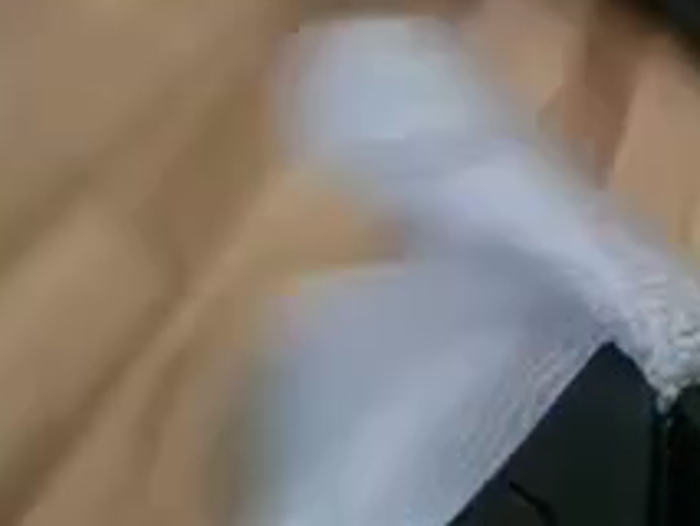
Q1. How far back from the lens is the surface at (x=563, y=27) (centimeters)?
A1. 57.0

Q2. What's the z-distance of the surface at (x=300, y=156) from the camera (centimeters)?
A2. 42.7

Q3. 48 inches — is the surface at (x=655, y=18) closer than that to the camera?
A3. Yep.

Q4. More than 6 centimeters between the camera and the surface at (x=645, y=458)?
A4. Yep.

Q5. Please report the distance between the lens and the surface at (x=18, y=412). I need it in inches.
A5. 12.8

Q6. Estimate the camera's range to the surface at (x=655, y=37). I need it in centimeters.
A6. 61.1

